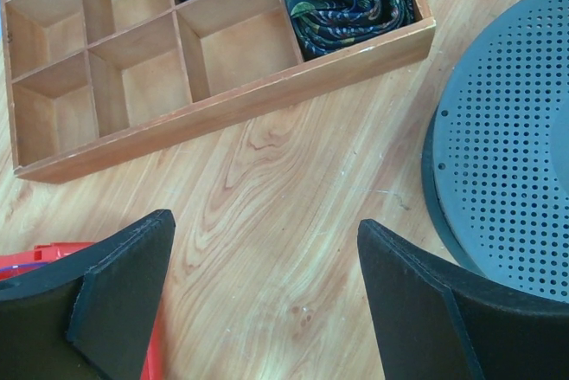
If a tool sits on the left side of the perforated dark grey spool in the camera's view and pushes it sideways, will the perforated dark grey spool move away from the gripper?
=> Yes
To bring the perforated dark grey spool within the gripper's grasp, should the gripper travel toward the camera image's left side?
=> No
